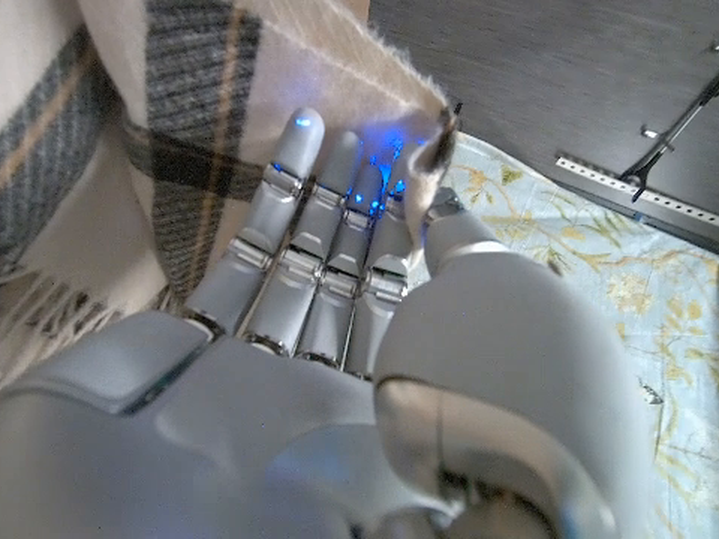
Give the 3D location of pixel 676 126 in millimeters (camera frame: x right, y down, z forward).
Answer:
(1261, -525, 1417)

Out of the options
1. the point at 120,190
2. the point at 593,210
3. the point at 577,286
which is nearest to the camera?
the point at 120,190

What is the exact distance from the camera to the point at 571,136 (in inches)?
62.71

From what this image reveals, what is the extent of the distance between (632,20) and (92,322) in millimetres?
1788

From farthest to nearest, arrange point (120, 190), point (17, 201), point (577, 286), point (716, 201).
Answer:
point (716, 201)
point (577, 286)
point (120, 190)
point (17, 201)

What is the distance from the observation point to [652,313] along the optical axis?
55.4 cm

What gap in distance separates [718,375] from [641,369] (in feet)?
0.372

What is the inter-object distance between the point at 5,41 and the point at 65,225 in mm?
74

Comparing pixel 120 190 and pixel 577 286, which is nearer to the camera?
pixel 120 190

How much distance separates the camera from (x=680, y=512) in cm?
39.4

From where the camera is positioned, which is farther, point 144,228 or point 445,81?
point 445,81

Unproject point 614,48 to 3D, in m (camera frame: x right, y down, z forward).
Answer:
(0.964, -0.771, 1.342)

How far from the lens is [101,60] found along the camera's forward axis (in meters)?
0.134

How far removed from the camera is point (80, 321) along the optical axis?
0.191 metres

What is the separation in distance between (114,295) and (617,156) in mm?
1948

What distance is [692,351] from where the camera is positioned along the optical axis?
1.715 feet

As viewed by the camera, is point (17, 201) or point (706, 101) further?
point (706, 101)

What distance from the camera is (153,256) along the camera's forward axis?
8.27 inches

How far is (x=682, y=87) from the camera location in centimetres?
133.6

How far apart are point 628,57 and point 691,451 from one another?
4.746ft

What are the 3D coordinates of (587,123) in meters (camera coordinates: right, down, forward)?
(0.994, -0.587, 1.532)

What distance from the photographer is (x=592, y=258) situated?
60.9cm

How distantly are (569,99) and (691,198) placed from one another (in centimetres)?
68.1
